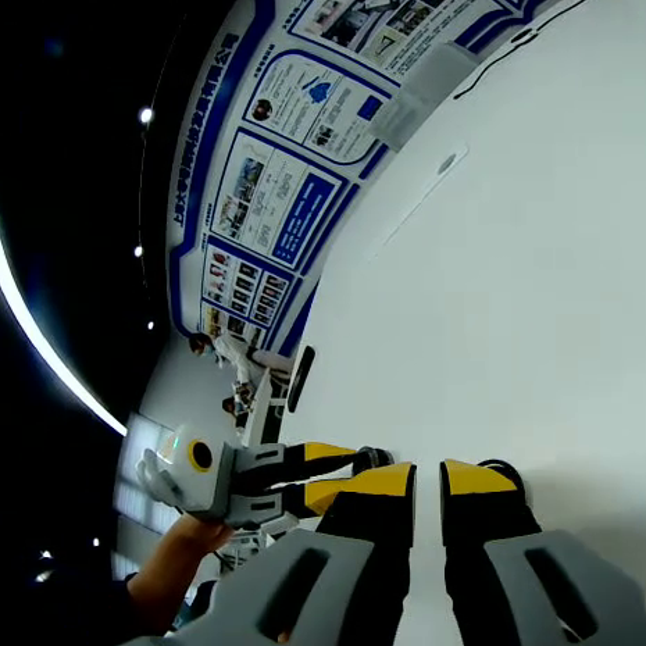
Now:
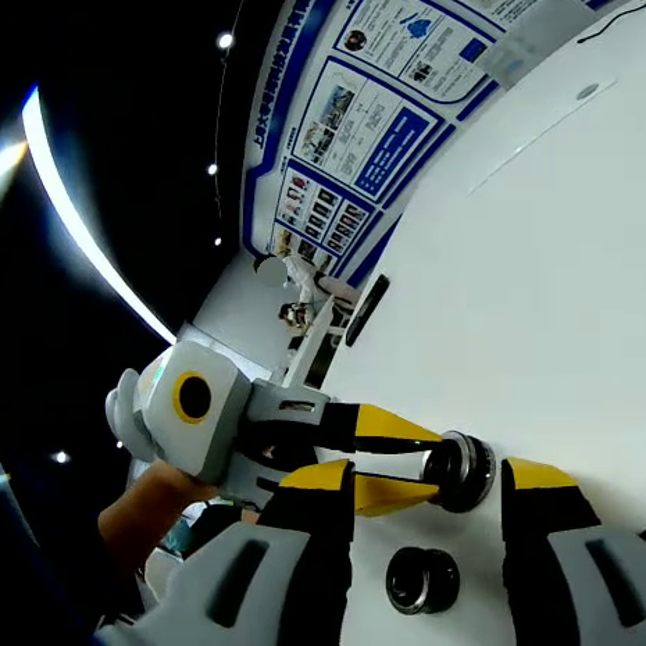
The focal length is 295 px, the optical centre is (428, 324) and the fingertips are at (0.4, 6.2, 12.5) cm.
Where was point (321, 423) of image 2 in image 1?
[284, 460]
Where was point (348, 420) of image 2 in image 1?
[300, 454]
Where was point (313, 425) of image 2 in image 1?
[280, 463]
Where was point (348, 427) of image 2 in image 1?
[303, 456]
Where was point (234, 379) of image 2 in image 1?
[223, 442]
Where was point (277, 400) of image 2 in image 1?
[253, 454]
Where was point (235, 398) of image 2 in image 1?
[226, 455]
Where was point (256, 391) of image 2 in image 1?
[237, 450]
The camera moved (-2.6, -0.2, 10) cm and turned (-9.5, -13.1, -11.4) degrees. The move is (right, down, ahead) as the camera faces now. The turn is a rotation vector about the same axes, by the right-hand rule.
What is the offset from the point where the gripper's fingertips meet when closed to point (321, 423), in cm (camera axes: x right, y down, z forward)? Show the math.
In image 1: (284, 460)
Lens distortion: too large to triangulate
Depth by eye ≈ 15.2 cm
Right of the camera ≈ -6.0 cm
Down from the camera ≈ 5.5 cm
From the fingertips = (right, down, depth) - fingertips = (-6.0, 5.5, 15.2) - (0.4, 6.2, 12.5) = (-6.4, -0.7, 2.7) cm
Is that point where the fingertips would close? no
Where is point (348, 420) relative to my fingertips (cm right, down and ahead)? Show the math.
In image 1: (300, 454)
Lens distortion: too large to triangulate
Depth by eye ≈ 15.2 cm
Right of the camera ≈ -4.4 cm
Down from the camera ≈ 5.2 cm
From the fingertips = (right, down, depth) - fingertips = (-4.4, 5.2, 15.2) - (0.4, 6.2, 12.5) = (-4.8, -1.0, 2.7) cm
Is that point where the fingertips would close? no
